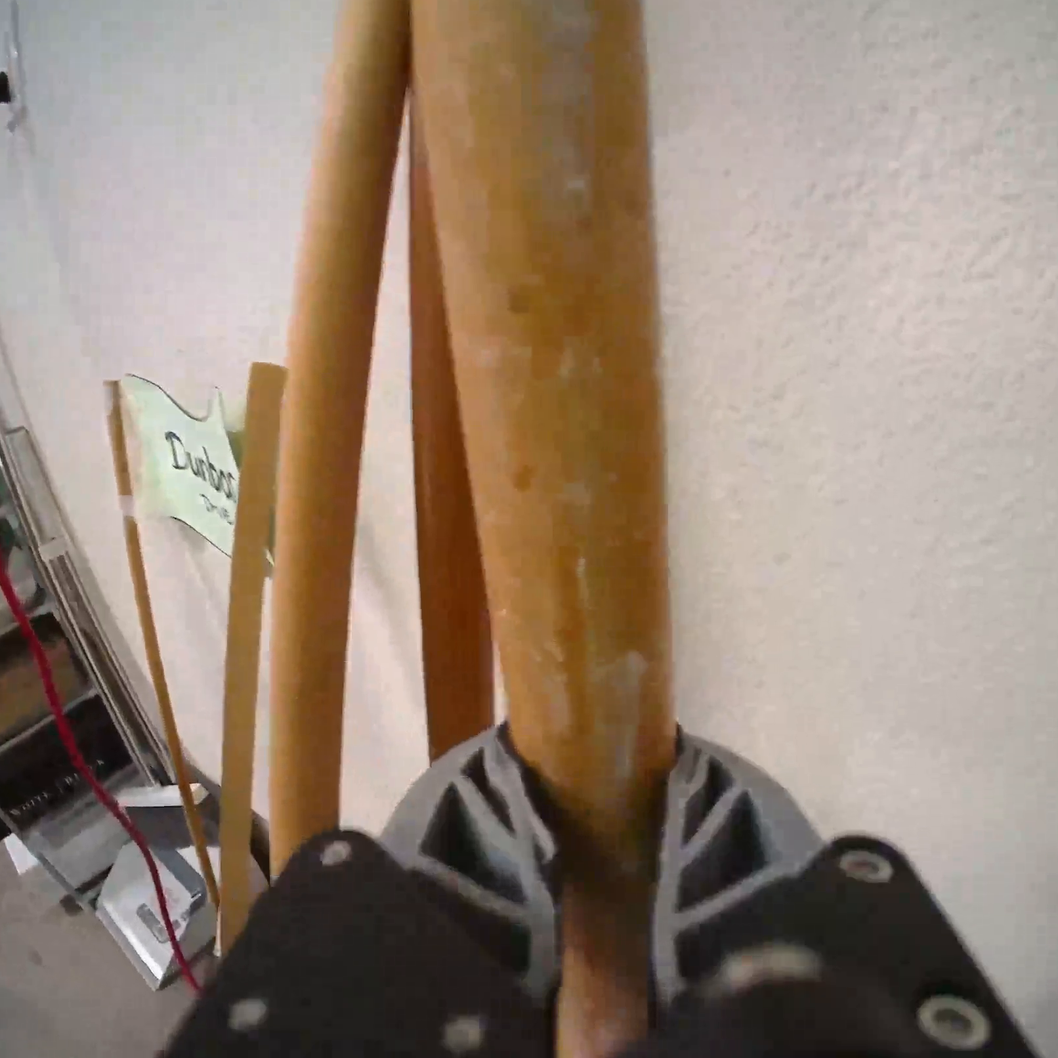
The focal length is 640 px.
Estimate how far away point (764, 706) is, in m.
0.31
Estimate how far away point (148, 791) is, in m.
1.01
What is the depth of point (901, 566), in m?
0.24
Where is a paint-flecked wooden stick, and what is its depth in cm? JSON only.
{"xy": [526, 4], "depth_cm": 6.5}
